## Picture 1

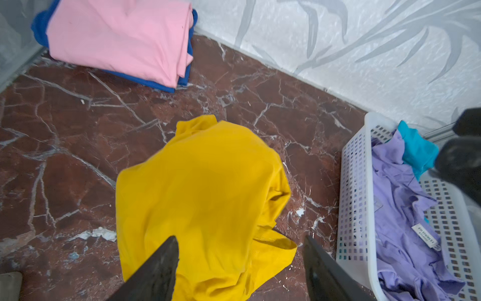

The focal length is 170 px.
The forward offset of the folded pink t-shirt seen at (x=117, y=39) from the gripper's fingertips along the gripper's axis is 30.9 centimeters.
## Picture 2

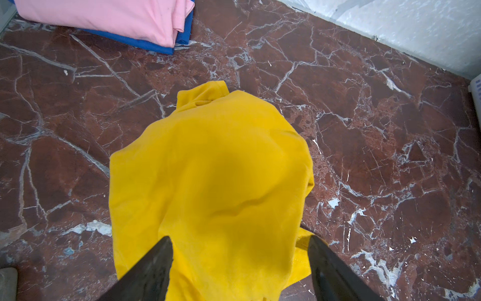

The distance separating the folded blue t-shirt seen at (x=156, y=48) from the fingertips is 30.2 centimeters.
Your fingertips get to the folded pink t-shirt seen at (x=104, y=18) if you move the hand 18.8 centimeters to the left, 13.7 centimeters up and 23.2 centimeters forward.
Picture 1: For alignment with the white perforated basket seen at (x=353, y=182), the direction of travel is right.
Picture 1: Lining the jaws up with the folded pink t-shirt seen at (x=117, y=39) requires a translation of 22.3 centimeters to the left and 12.0 centimeters up.
